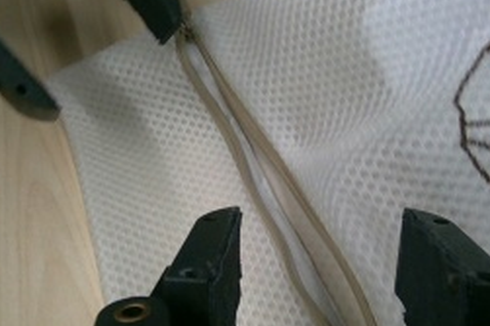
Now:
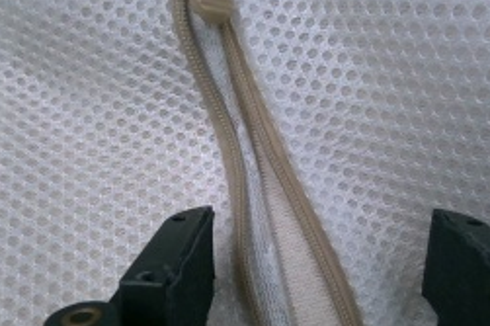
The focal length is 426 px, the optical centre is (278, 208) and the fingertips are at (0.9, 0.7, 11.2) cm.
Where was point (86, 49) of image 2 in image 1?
[133, 95]
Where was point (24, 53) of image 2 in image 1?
[95, 105]
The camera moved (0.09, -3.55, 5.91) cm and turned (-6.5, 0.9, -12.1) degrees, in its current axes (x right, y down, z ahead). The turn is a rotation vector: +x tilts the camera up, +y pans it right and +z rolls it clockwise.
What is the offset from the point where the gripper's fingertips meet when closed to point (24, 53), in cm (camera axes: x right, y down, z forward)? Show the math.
In image 1: (95, 105)
Lens distortion: small
Without the rotation = (95, 105) rotated by (6.5, -0.9, 12.1) degrees = (112, 12)
Shift in x = 112 - 24 = 88 px
Pixels from centre = 112 - 278 = -166 px
Depth = (focal length * move right - pixels from centre * move ahead) / shift = (426 * 0.09 - (-166) * 5.91) / 88 = (38.34 - (-981.06)) / 88 = 1019.4 / 88 = 11.6 cm
Right of the camera = (x - centre x) * depth / focal length = (24 - 278) * 11.6 / 426 = -6.9 cm
Down from the camera = (y - centre y) * depth / focal length = (53 - 208) * 11.6 / 426 = -4.2 cm
Offset = (right, down, depth) - fingertips = (-6.9, -4.2, 11.6) - (0.9, 0.7, 11.2) = (-7.8, -4.9, 0.4) cm
Between the fingers? no
